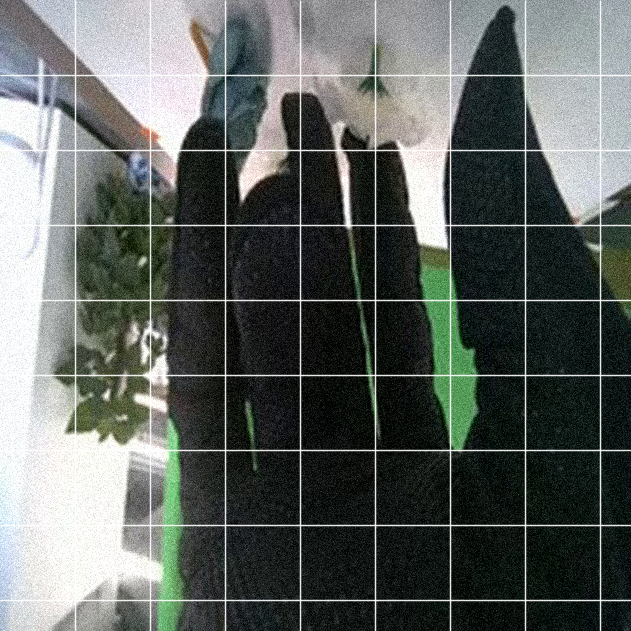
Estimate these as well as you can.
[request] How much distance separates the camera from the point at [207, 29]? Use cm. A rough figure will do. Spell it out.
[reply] fourteen centimetres
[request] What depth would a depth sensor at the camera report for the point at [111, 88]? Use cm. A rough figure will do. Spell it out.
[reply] eighteen centimetres
